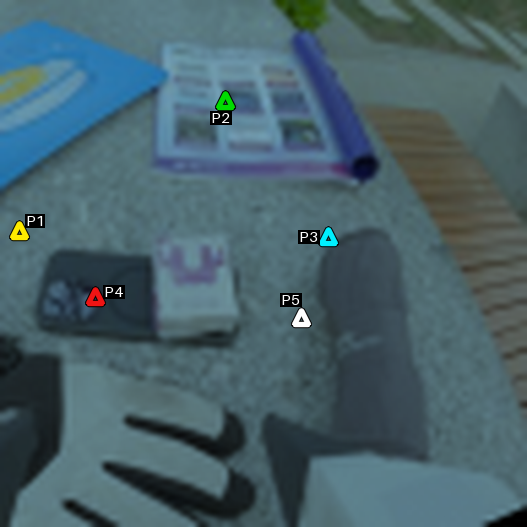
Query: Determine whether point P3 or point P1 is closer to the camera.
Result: Looking at point P3 and point P1, what sits nearer the lens is point P1.
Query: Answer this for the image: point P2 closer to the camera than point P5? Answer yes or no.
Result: No.
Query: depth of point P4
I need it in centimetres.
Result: From the viewpoint of this photo, point P4 is 33.4 centimetres away.
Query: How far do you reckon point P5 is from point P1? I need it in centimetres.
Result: The distance separating point P5 and point P1 is roughly 24.7 centimetres.
